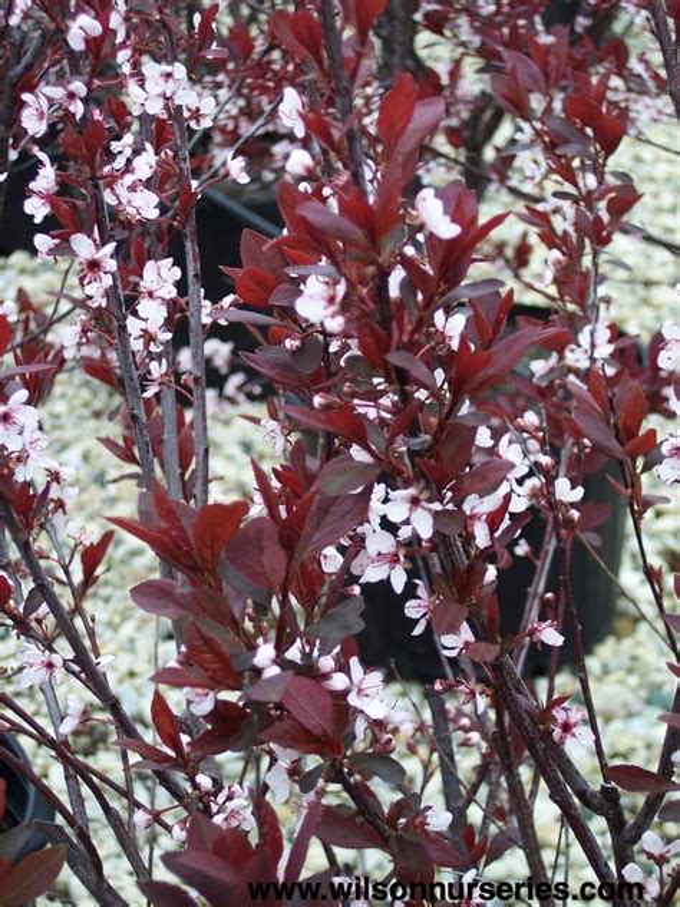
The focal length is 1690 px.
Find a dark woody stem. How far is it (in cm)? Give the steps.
Location: (191, 297)
Edges: (178, 5), (204, 500)
Span in the image = √((204 - 178)² + (500 - 5)²) = 496 px
Real span ≈ 30.8 cm
Depth = focal length · real span / span in the image = 1690 · 30.8 / 496 = 104.9 cm
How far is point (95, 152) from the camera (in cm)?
95.0
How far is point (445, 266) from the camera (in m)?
0.76
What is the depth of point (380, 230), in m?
0.72
